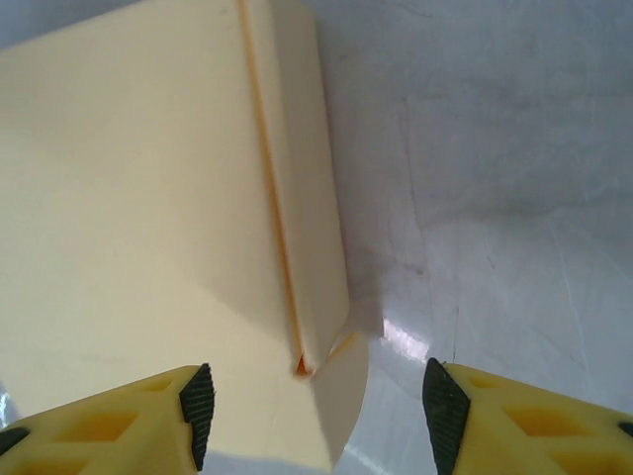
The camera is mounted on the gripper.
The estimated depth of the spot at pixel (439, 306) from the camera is 13.9 centimetres.
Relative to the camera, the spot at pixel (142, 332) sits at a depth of 12.6 centimetres.
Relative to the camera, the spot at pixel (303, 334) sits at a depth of 10.8 centimetres.
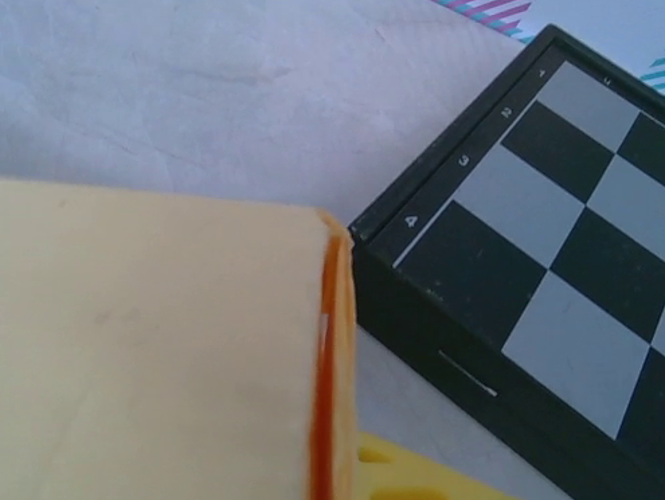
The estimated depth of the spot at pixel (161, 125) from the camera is 22.2 centimetres.
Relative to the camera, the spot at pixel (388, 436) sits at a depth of 17.7 centimetres.
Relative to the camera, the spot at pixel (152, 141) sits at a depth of 21.6 centimetres.
